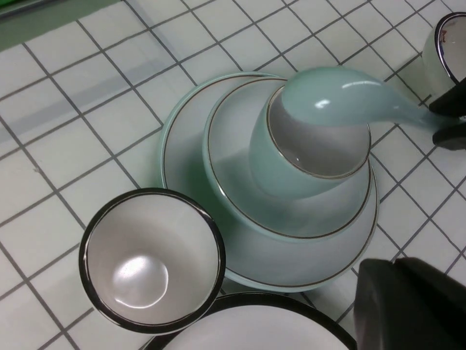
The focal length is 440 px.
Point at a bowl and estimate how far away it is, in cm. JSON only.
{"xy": [152, 249], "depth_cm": 28.3}
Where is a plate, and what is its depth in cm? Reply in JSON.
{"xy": [252, 321], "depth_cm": 29.4}
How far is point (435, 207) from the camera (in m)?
0.39
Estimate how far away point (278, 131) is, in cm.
29.7
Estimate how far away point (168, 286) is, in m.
0.28
